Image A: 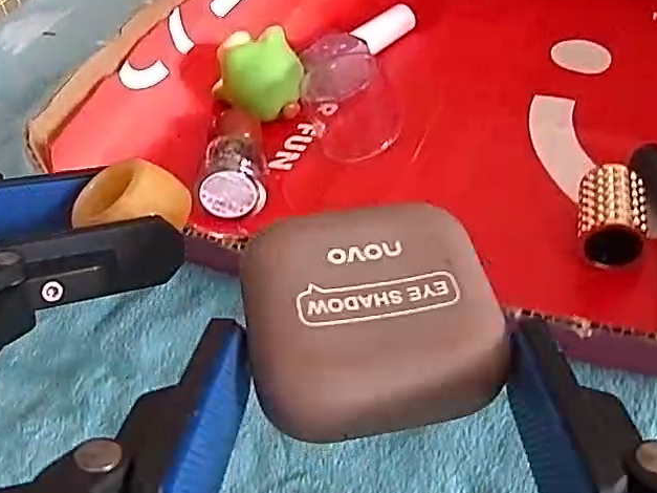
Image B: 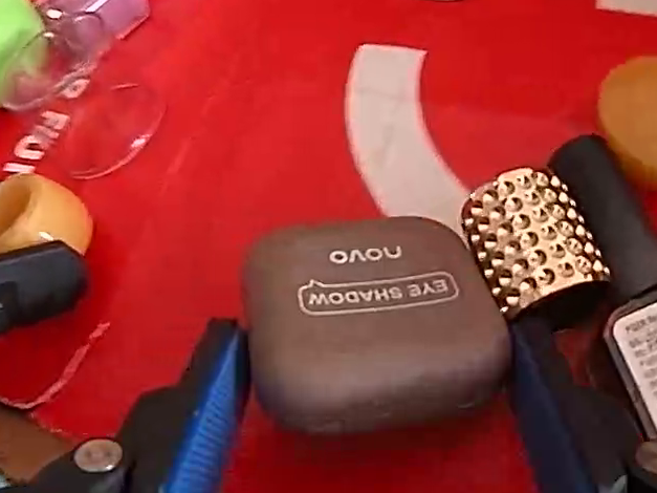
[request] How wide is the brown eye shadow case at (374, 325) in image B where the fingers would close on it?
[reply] Around 4.6 centimetres
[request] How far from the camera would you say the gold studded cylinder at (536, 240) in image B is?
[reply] Around 12.8 centimetres
